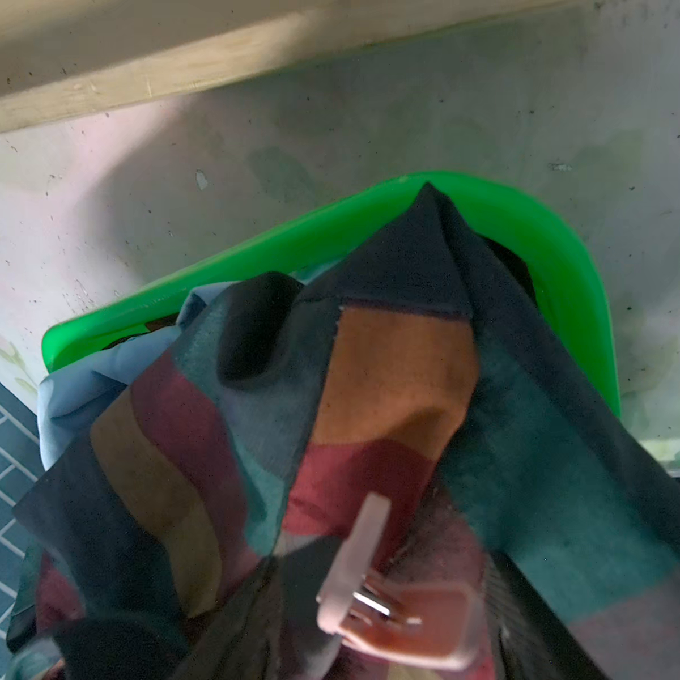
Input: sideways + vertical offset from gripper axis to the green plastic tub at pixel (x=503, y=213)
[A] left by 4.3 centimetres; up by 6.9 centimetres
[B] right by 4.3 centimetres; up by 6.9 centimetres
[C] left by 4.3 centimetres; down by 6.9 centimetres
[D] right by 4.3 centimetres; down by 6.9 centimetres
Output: [B]
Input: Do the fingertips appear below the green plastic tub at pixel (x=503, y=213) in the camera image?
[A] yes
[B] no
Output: [A]
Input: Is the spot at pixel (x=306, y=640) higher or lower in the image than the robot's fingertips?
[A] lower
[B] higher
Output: [A]
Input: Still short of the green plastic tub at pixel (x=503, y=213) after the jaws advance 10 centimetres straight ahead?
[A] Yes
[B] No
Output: [B]
